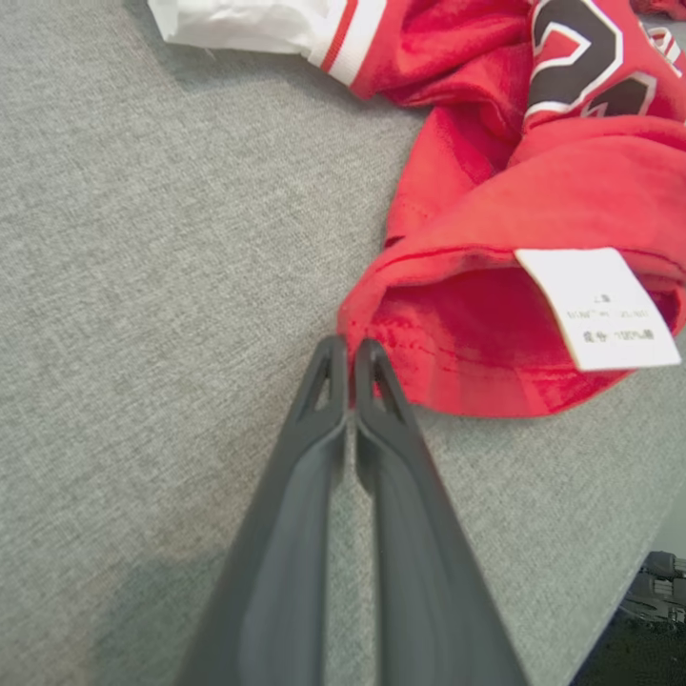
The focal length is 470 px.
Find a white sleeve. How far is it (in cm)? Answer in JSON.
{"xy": [201, 27], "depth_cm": 13.8}
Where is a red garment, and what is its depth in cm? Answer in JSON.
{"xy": [535, 172], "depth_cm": 12.0}
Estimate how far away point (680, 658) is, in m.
0.328
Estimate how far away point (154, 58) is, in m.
0.152
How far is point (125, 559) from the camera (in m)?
0.098
